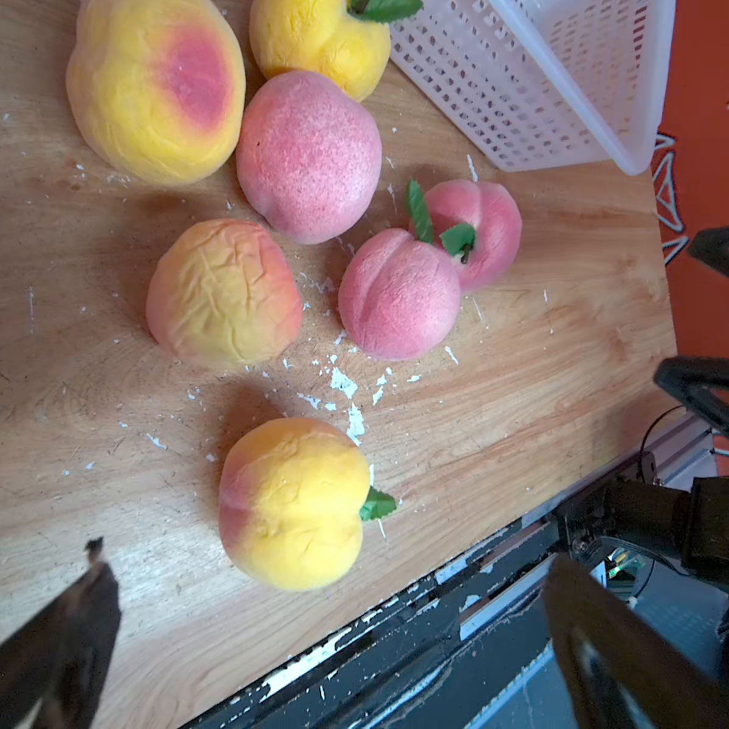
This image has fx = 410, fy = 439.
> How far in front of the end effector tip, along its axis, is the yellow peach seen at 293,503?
Close to 7.0 centimetres.
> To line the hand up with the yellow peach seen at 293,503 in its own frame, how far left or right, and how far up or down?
The gripper should go 1.1 centimetres to the left and 4.9 centimetres down.
